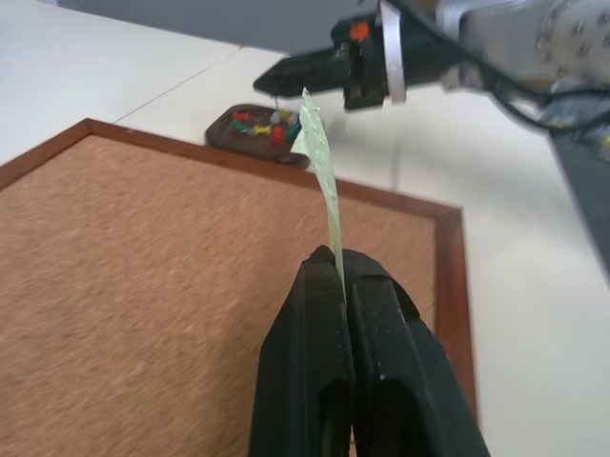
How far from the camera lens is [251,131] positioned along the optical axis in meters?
0.312

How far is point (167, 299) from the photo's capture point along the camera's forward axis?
17.4 centimetres

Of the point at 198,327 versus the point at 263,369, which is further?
the point at 198,327

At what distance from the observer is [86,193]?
22.7 cm

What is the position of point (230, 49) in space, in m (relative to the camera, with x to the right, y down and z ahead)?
(-0.101, -0.245, 0.506)

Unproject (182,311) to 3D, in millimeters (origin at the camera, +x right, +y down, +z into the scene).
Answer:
(-55, 37, 170)

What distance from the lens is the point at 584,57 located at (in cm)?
21.1

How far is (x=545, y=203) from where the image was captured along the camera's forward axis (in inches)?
11.40

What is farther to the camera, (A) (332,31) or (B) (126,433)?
(A) (332,31)

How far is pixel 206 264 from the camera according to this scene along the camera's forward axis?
194 mm

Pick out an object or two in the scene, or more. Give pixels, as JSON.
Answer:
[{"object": "note", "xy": [328, 181]}]

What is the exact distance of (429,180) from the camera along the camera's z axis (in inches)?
11.44

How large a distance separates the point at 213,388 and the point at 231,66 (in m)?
0.407

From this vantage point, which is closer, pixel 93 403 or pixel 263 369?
pixel 263 369

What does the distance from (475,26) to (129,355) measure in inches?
10.45

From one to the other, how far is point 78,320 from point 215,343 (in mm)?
60

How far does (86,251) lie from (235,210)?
0.272 ft

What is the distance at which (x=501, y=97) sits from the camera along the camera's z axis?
24.7 cm
